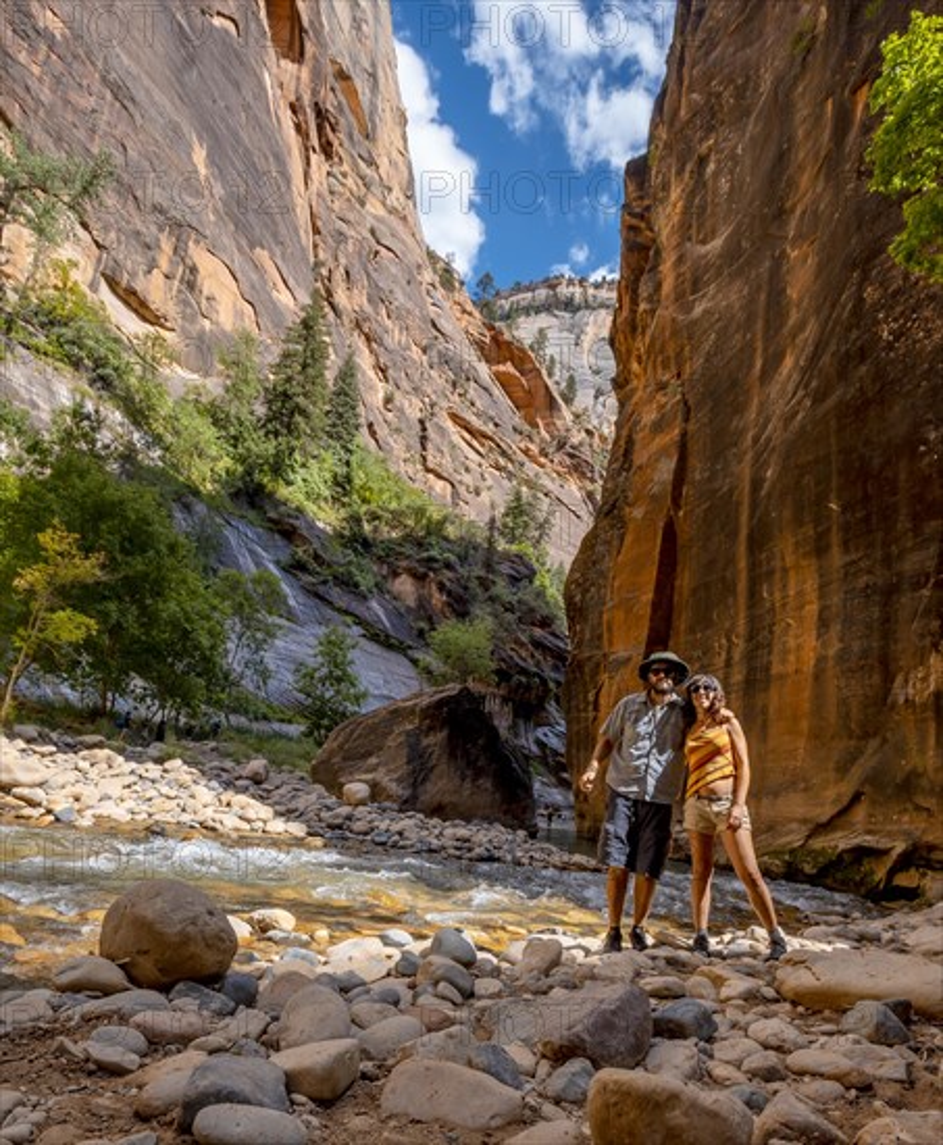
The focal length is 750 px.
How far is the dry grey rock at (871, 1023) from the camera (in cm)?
311.3
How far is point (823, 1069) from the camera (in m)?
2.732
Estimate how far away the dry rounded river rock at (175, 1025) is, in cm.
291.8
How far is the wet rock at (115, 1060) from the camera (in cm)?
259.8
